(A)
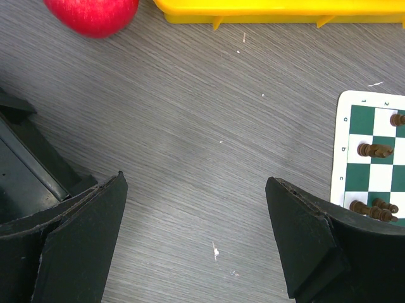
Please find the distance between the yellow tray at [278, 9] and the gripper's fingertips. I estimate 17.2 cm.
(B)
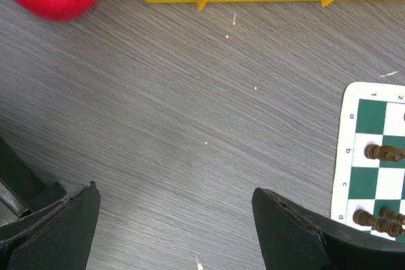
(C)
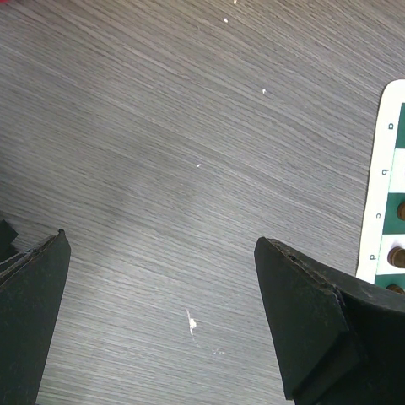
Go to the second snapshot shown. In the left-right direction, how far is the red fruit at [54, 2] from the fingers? Estimate: 8.1 cm left.
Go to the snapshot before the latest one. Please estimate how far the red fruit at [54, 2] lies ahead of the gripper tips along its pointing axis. 11.4 cm along the approach axis.
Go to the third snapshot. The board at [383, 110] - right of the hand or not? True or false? True
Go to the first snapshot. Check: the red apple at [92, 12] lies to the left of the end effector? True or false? True
